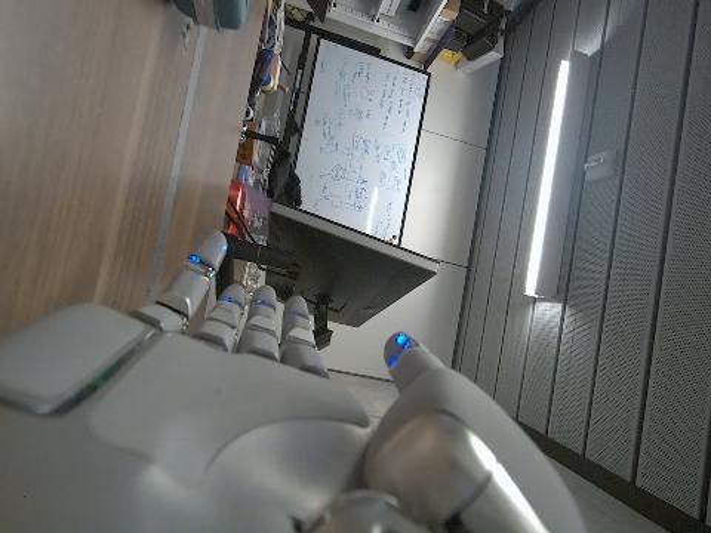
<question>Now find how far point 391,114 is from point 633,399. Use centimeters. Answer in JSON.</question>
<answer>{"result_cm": 183.8}</answer>
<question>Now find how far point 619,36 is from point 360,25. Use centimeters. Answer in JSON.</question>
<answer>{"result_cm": 141.0}</answer>
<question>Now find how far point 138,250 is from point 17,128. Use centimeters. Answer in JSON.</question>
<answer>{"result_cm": 12.9}</answer>
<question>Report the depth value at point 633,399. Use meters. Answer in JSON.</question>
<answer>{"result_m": 1.389}</answer>
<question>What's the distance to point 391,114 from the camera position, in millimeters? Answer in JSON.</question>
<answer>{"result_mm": 2212}</answer>
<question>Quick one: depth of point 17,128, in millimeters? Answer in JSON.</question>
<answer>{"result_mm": 109}</answer>
